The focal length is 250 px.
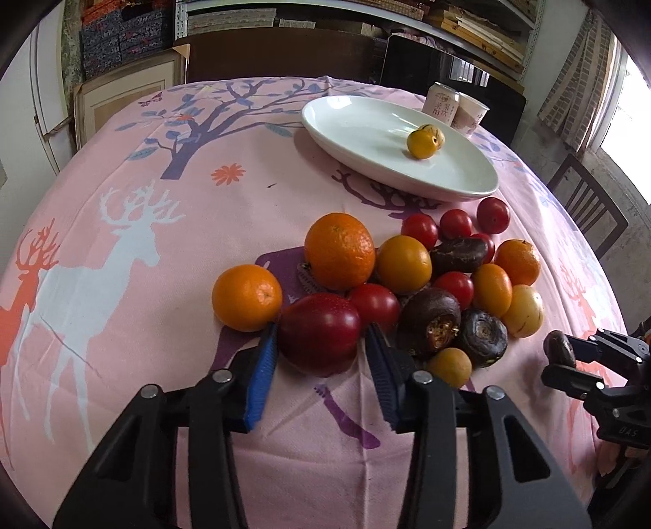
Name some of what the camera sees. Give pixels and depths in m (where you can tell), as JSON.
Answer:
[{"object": "dark red plum", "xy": [320, 332], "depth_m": 0.104}, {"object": "chair", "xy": [586, 208]}]

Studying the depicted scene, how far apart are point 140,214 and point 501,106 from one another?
1.630 metres

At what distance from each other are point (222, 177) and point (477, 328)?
23.6 centimetres

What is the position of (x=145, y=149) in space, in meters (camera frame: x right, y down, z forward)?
(-0.220, -0.148, 0.228)

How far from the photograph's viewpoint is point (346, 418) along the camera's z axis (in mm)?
113

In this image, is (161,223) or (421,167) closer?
(161,223)

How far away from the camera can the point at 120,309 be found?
12.1cm

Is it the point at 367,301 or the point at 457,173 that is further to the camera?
the point at 457,173

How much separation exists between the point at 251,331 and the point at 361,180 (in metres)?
0.174

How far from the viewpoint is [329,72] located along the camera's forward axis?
0.866 m

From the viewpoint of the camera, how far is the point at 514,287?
0.512ft

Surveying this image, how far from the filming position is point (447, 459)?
0.042m

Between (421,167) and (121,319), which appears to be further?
(421,167)

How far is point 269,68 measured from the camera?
31.81 inches

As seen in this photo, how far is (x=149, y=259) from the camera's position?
147mm

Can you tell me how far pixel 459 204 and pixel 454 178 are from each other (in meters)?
0.049

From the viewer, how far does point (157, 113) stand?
11.85 inches

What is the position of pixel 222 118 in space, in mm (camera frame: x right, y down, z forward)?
(-139, -210, 286)
